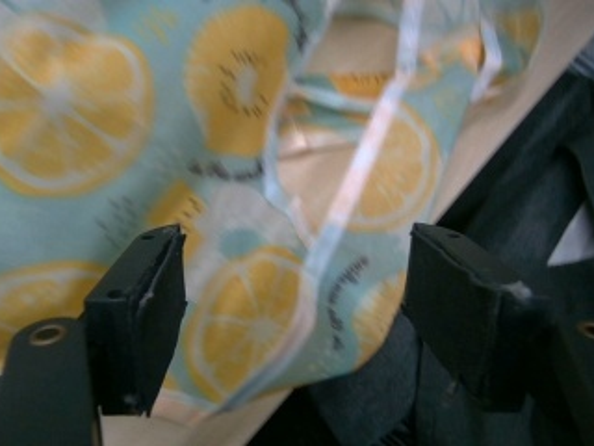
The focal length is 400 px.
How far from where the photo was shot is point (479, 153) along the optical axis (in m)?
0.197

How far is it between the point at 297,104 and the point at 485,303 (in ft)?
0.450

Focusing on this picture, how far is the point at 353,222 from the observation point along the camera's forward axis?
0.461ft

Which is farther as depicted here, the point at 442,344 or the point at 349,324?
the point at 349,324

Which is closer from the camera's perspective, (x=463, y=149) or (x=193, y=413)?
(x=193, y=413)

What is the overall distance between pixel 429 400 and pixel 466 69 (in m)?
0.156

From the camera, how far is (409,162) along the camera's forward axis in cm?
14.6

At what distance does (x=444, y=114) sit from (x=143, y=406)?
5.42 inches

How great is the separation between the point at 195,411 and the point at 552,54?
0.819 feet

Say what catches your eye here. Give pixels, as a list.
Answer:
- fabric bag [58,140]

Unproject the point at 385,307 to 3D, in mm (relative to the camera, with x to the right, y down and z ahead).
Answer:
(30, 29, 140)

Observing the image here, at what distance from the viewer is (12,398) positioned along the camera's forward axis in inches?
1.96

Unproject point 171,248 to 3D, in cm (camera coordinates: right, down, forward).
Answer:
(-2.8, 0.5, 8.6)

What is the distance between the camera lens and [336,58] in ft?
0.661

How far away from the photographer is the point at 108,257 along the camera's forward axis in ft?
0.347

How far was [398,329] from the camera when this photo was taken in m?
0.217

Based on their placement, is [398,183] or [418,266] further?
[398,183]

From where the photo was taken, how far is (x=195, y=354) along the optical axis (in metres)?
0.133
